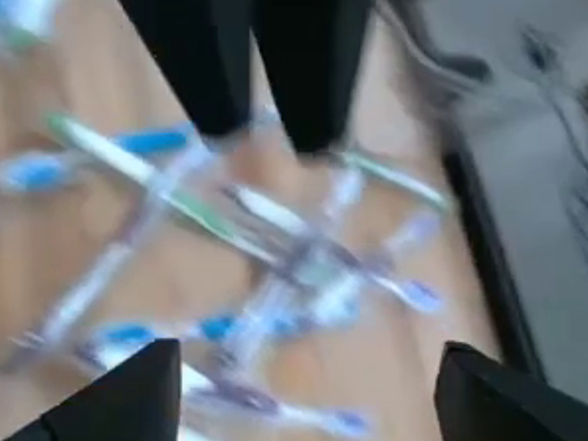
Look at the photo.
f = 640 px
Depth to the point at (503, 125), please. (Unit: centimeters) approx. 262.5 cm
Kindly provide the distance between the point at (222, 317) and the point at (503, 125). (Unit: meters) approx. 2.477 m
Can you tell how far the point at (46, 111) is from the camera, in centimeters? approx. 32.7 cm
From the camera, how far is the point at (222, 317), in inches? approx. 13.5 in
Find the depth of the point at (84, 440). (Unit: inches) approx. 2.6 in
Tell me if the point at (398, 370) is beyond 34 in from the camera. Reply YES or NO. NO
